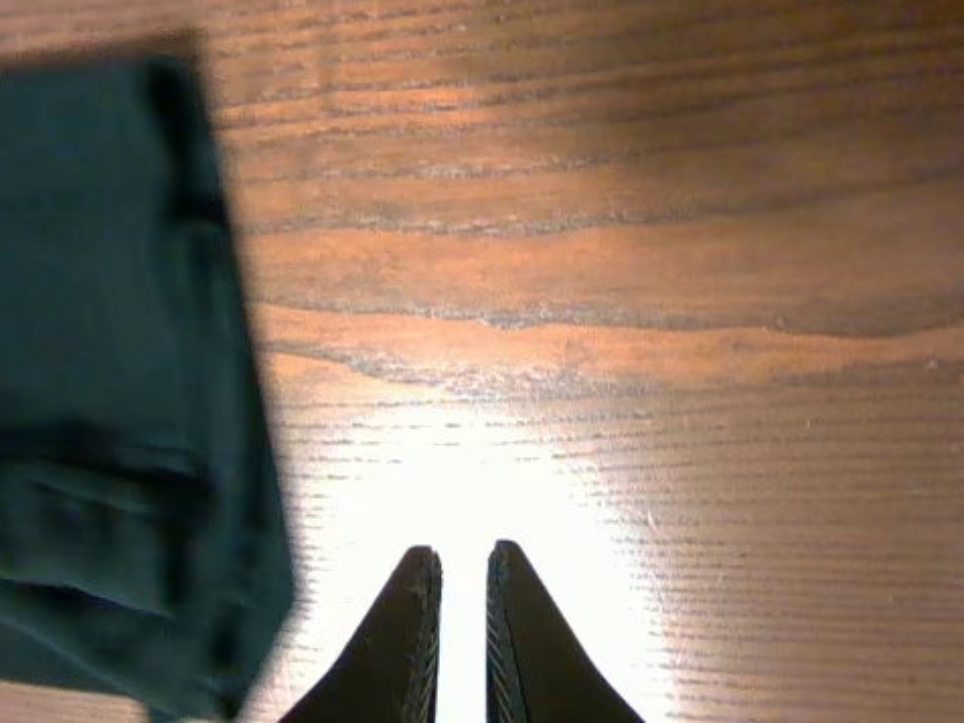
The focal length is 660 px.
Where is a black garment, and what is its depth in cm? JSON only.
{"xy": [55, 541], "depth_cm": 22.9}
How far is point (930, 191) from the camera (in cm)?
16.4
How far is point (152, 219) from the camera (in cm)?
20.6
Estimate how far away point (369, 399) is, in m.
0.20
